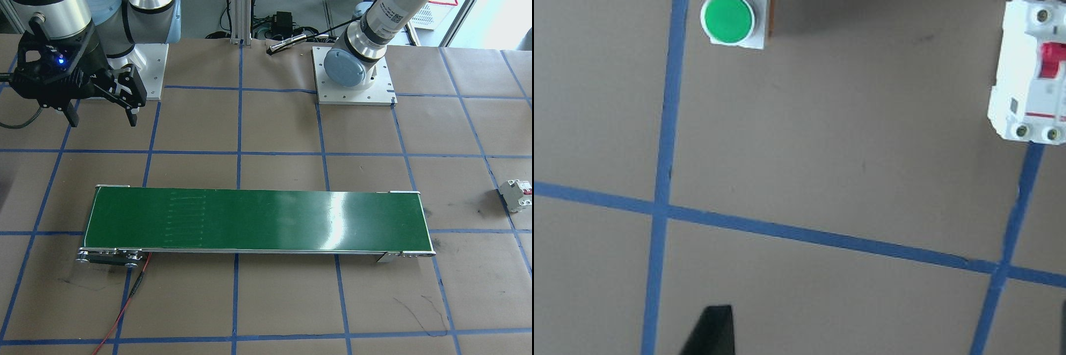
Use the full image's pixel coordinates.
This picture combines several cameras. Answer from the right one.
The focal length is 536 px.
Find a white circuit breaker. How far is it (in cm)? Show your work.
Pixel: (1050, 87)
Edge pixels: (1037, 143), (1060, 1)
Size in pixels = sqrt((1060 - 1037)^2 + (143 - 1)^2) = 144 px
Physical size ≈ 7.8 cm
Depth = focal length * physical size / size in pixels = 536 * 7.8 / 144 = 29.0 cm
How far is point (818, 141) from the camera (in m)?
0.35
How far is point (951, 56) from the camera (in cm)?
33.6
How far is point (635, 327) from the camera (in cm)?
39.3
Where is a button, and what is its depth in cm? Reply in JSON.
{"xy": [739, 17], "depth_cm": 27.1}
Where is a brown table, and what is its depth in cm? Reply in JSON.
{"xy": [860, 168], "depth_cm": 35.7}
